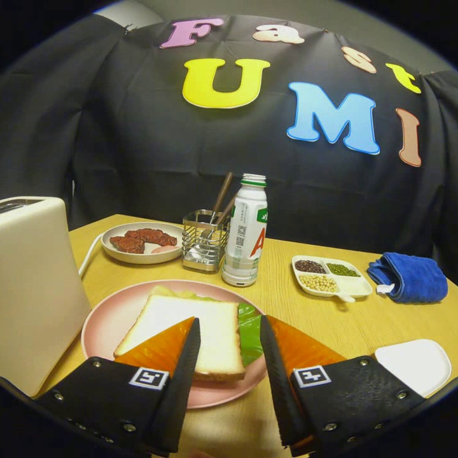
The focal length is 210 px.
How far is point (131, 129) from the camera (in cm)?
60.3
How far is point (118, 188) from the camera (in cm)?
67.8
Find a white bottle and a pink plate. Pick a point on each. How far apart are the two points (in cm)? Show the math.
White bottle: at (246, 231), depth ~ 32.1 cm
Pink plate: at (109, 324), depth ~ 18.4 cm
Offset in the image plane ~ 20.0 cm
Depth offset = 32.1 - 18.4 = 13.7 cm
Straight-line distance = sqrt(offset in the image plane**2 + depth offset**2) = sqrt(20.0**2 + 13.7**2) = 24.2 cm
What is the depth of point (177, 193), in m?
0.672
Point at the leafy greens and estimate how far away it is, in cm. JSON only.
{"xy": [250, 334], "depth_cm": 20.3}
